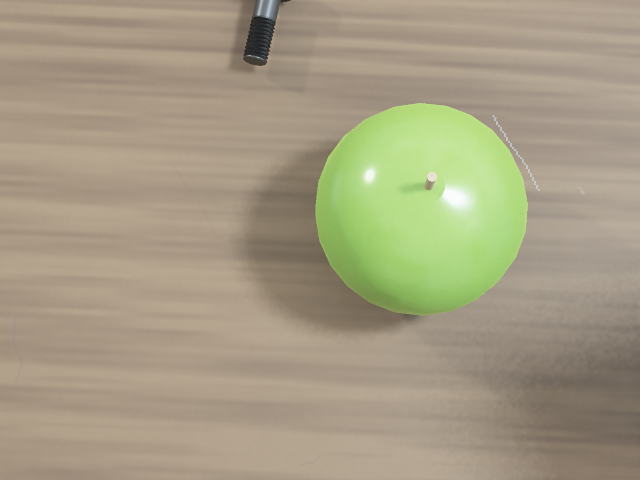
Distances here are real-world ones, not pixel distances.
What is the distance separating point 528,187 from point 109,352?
0.141m

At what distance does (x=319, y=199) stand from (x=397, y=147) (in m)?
0.030

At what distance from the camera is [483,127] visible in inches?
14.34

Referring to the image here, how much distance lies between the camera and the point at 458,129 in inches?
14.00

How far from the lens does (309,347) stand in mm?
395

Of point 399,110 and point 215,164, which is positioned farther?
point 215,164

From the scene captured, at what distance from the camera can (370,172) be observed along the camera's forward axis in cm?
35.1

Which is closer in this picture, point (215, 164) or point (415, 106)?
point (415, 106)

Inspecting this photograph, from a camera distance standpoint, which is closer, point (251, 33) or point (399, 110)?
point (399, 110)

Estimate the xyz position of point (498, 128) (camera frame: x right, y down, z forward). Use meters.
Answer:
(0.057, -0.036, 0.409)

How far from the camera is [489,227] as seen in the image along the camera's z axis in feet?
1.148

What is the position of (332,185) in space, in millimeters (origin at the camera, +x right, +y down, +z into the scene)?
(4, -15, 360)

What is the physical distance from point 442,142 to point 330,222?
0.126 feet

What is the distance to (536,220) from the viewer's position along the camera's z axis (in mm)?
403

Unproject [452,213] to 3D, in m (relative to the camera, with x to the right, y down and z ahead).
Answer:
(0.036, -0.007, 0.346)

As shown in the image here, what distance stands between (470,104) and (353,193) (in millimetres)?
76

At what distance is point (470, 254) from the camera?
350mm

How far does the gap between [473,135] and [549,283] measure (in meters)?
0.067

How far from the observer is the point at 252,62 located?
1.334 ft

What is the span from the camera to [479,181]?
350 millimetres

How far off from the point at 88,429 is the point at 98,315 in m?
0.035
